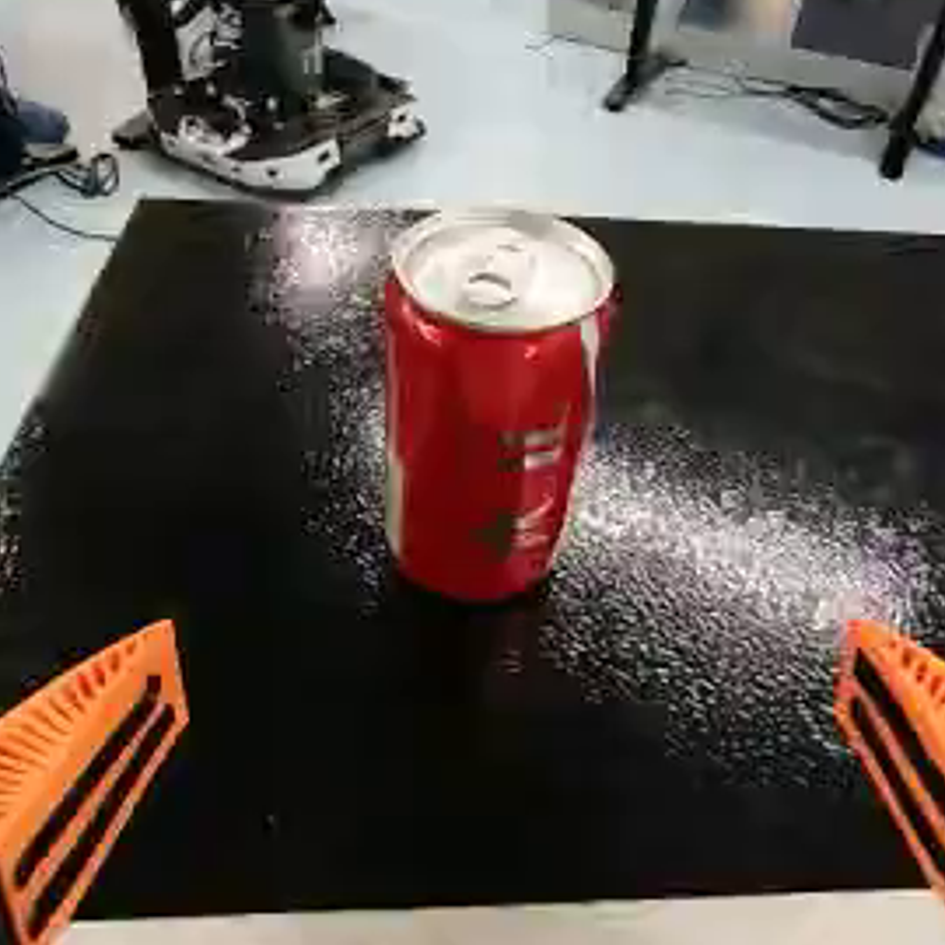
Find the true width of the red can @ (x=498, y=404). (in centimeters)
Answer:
approx. 6 centimeters
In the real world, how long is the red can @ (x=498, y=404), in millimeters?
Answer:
approx. 115 millimeters
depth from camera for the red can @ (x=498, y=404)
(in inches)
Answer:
approx. 8 inches
